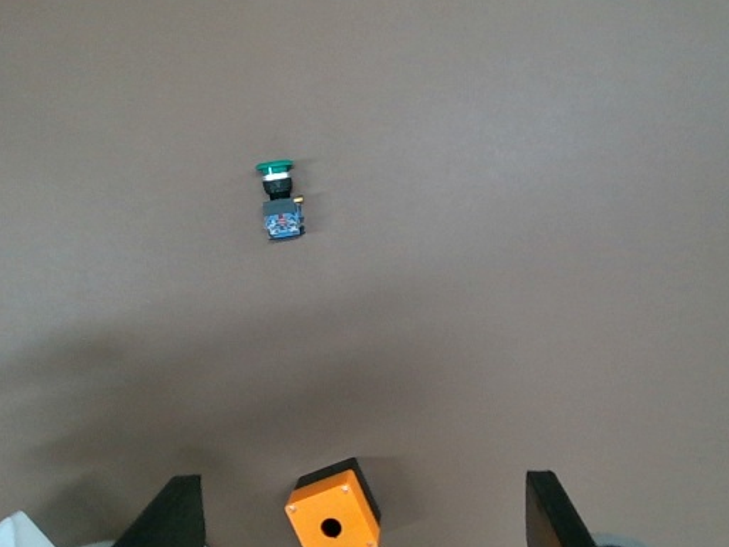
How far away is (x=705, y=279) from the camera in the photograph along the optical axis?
1.802 feet

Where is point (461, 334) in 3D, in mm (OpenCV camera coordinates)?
(104, 66, 585)

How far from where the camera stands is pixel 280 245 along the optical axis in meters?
0.59

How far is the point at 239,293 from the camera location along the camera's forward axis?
0.61m

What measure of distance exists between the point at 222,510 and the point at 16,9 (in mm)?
584

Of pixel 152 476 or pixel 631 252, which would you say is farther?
pixel 152 476

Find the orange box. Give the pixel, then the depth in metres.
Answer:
[330, 512], 0.558 metres

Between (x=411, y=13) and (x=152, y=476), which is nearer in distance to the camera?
(x=411, y=13)

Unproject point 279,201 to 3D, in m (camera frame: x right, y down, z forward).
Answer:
(-0.085, -0.073, 0.562)

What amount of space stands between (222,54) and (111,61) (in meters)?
0.12

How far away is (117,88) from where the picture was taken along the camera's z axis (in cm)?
59.4

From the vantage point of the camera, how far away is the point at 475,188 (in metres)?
0.56

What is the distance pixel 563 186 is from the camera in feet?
1.82

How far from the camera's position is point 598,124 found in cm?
54.3

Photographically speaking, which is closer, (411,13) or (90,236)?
(411,13)

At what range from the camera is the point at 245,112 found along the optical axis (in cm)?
58.2

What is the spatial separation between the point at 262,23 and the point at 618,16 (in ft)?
1.17

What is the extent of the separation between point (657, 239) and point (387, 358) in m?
0.31
